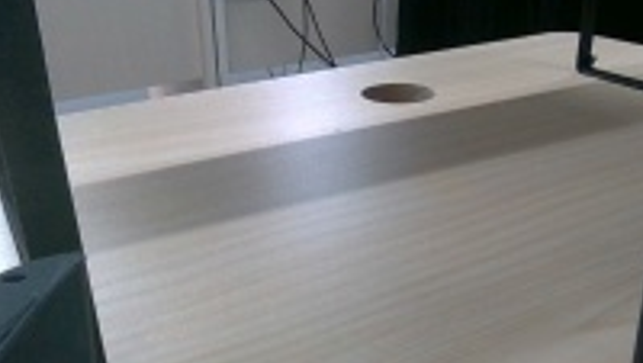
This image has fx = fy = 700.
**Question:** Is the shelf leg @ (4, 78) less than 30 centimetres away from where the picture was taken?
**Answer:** Yes

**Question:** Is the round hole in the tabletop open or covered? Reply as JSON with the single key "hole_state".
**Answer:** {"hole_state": "open"}

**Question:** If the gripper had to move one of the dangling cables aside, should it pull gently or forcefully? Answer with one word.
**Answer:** Gently

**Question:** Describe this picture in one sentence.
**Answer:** A pale wood-grain tabletop with a round hole near its far edge and a darker band of shadow across it is seen between dark parts at the sides, with some black cables hanging behind it.

